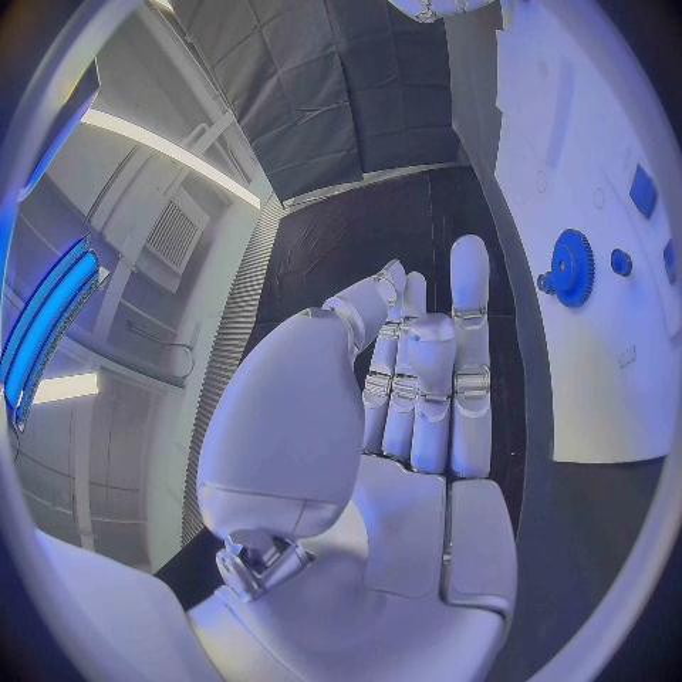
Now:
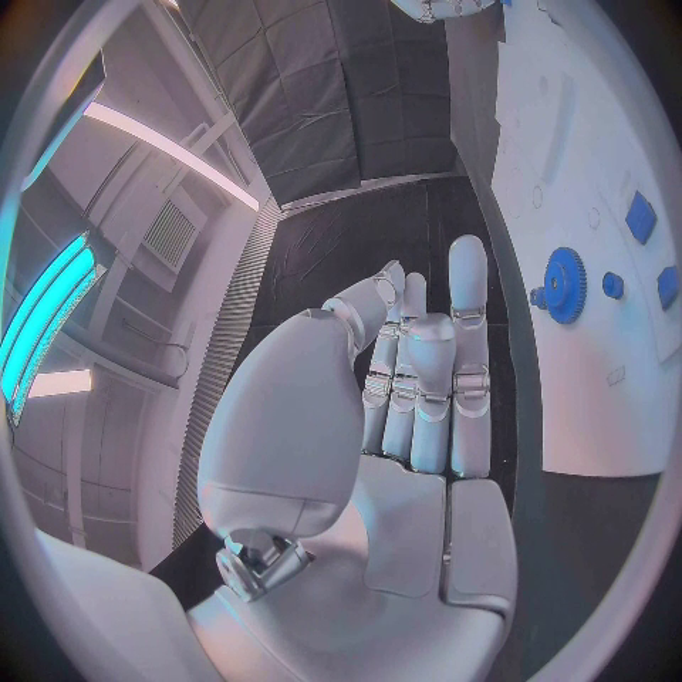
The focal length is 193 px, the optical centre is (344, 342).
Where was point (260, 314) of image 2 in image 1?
[265, 311]
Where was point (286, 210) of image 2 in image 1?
[288, 206]
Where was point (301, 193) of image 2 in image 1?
[303, 189]
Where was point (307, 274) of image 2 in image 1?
[311, 270]
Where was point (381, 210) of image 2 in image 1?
[384, 203]
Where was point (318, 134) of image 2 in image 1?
[318, 128]
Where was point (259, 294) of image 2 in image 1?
[263, 291]
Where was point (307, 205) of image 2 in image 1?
[308, 200]
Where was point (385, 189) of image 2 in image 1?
[387, 181]
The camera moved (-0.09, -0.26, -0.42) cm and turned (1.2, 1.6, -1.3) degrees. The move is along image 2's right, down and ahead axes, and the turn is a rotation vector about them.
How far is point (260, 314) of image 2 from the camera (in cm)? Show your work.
In image 1: (265, 311)
Lens distortion: small
Corrected for the turn = (265, 311) rotated by (-1.2, -1.6, 1.3) degrees = (260, 313)
Disparity in y = 313 − 314 = -1 px, too small to triangulate
Estimated depth ≈ 104.4 cm
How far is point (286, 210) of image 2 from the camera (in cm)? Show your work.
In image 1: (288, 206)
Lens distortion: too large to triangulate
Estimated depth ≈ 130.1 cm
